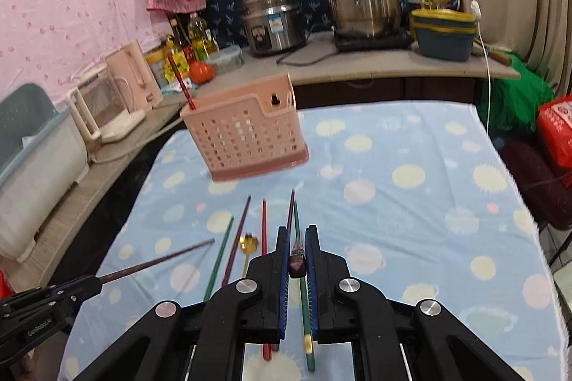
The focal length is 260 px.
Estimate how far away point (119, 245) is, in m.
0.392
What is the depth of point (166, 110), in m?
0.705
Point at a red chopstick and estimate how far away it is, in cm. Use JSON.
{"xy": [236, 240], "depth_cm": 35.1}
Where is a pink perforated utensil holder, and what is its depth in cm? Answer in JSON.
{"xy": [246, 130], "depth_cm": 41.0}
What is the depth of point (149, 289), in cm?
30.9
